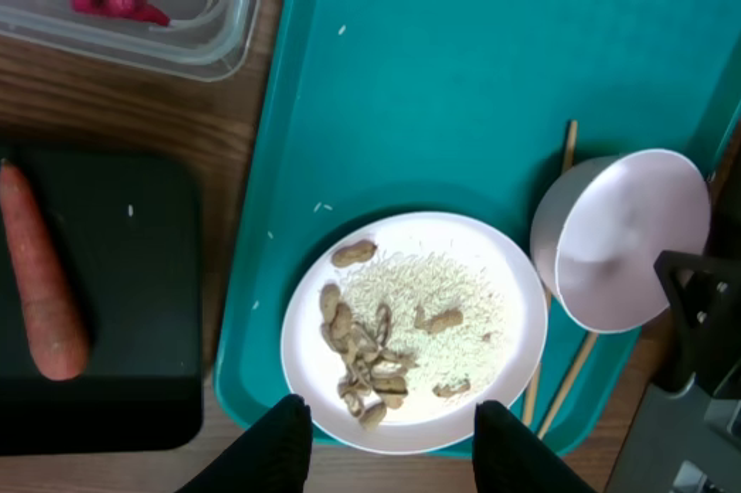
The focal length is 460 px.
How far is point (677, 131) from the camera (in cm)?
32.1
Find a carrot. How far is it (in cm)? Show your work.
Pixel: (54, 325)
Edges: (1, 169), (70, 377)
Size in the image = √((70 − 1)² + (377 − 169)²) = 219 px
Physical size ≈ 12.4 cm
Distance from the camera = focal length × physical size / size in the image = 460 × 12.4 / 219 = 26.0 cm
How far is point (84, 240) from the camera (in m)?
0.27
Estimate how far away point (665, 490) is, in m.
0.37
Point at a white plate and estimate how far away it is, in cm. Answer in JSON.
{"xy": [422, 233], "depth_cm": 30.5}
